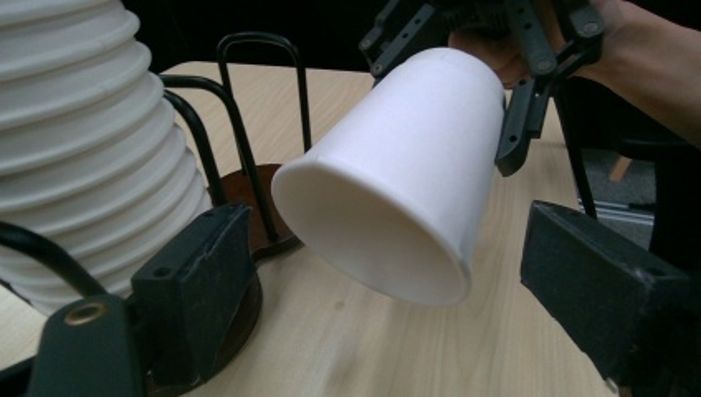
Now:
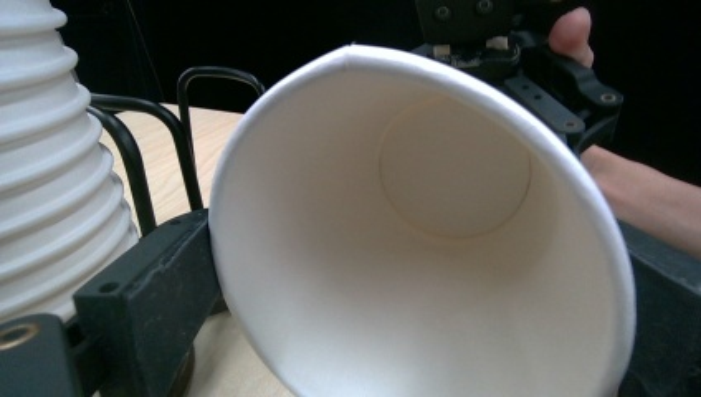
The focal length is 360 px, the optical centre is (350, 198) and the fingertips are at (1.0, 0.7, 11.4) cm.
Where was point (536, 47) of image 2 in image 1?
out of view
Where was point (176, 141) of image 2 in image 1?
[228, 110]
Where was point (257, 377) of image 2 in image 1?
[315, 305]
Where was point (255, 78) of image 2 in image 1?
[287, 40]
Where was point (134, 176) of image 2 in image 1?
[202, 147]
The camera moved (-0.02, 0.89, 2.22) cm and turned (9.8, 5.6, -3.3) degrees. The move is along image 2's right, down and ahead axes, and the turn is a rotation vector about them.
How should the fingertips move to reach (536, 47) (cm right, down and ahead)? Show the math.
In image 1: out of view, so can't triangulate
Depth ≈ 17.0 cm
Right of the camera = (x - centre x) × depth / focal length = (536 - 350) × 17.0 / 360 = 8.8 cm
Down from the camera = (y - centre y) × depth / focal length = (47 - 198) × 17.0 / 360 = -7.1 cm
Offset = (right, down, depth) - fingertips = (8.8, -7.1, 17.0) - (1.0, 0.7, 11.4) = (7.8, -7.8, 5.6) cm
Is that point where the fingertips would close? no
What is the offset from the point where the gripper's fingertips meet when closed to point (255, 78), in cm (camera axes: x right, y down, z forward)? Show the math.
In image 1: (287, 40)
Lens distortion: small
With the camera's turn undone = (287, 40) rotated by (-9.8, -5.6, 3.3) degrees = (262, 102)
Disparity in y = 102 - 78 = 24 px
Pixels from centre = 102 - 198 = -96 px
Depth = (focal length × move down - pixels from centre × move ahead) / disparity = (360 × 0.89 - (-96) × 2.22) / 24 = (320.4 - (-213.12)) / 24 = 533.52 / 24 = 22.2 cm
Right of the camera = (x - centre x) × depth / focal length = (255 - 350) × 22.2 / 360 = -5.9 cm
Down from the camera = (y - centre y) × depth / focal length = (78 - 198) × 22.2 / 360 = -7.4 cm
Offset = (right, down, depth) - fingertips = (-5.9, -7.4, 22.2) - (1.0, 0.7, 11.4) = (-6.9, -8.1, 10.8) cm
Is that point where the fingertips would close? no
